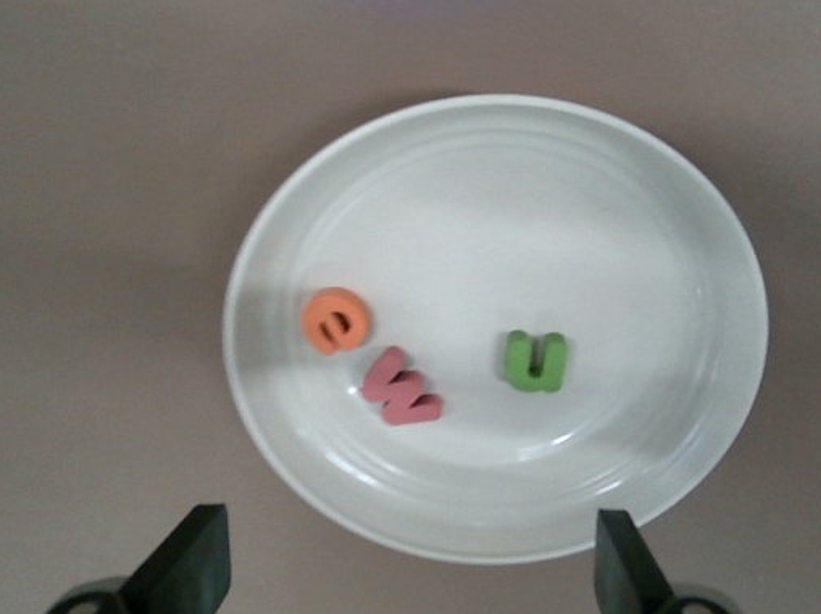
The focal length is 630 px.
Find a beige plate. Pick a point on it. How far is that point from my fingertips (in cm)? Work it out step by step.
Where the fingertips would meet: pixel (417, 522), depth ≈ 16.4 cm
Beige plate: pixel (495, 181), depth ≈ 22.2 cm
Forward = object depth - fingertip depth = 22.2 - 16.4 = 5.8 cm
Right of the fingertips ≈ 2.4 cm
Down from the fingertips ≈ -10.0 cm
Total distance = √(forward² + right² + down²) = √(5.8² + 2.4² + (-10.0)²) = 11.8 cm
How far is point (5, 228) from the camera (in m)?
0.239
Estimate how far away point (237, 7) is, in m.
0.205
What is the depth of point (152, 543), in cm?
30.9
